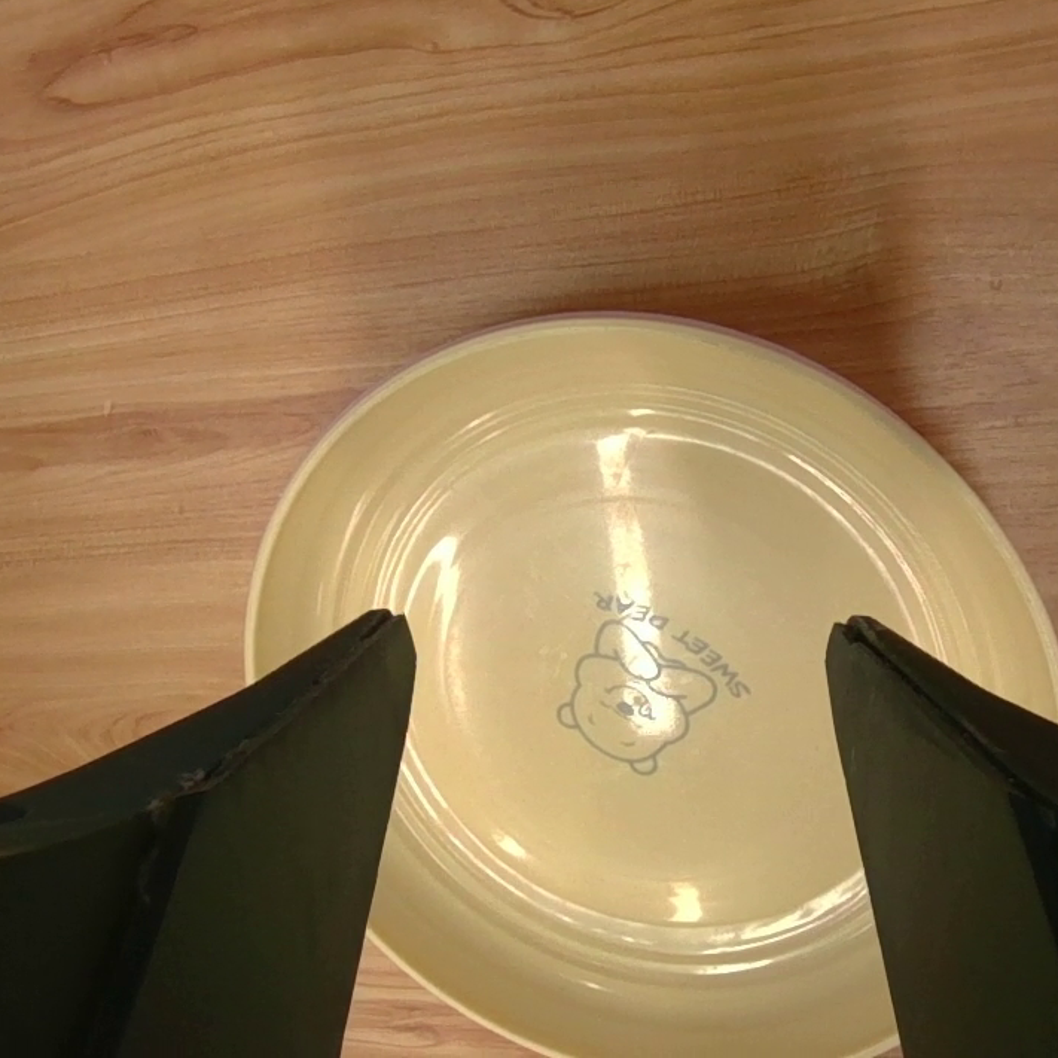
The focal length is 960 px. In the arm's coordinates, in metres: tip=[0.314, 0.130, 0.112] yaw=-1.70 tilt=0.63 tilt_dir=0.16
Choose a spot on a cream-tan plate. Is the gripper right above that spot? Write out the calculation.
Cream-tan plate: at (618, 494)
Spot straight below the gripper: (691, 491)
Gap right in the picture ≈ -0.017 m
Gap up in the picture ≈ 0.000 m
Picture right, in the arm's axes = (cos(yaw), sin(yaw)) = (cos(-1.70), sin(-1.70)) = (-0.129, -0.992)
Picture up, in the arm's axes = (-sin(yaw), cos(yaw)) = (0.992, -0.129)
Move = gap right * picture right + gap up * picture up = -0.017 * (-0.129, -0.992) + 0.000 * (0.992, -0.129) = (0.002, 0.017) m
Goal = tip + move = (0.314, 0.130) + (0.002, 0.017) = (0.316, 0.147) m
Distance to move = sqrt(0.002^2 + 0.017^2) = 0.017 m
Lined up (within 0.02 m)? 0.017 < 0.02, so yes
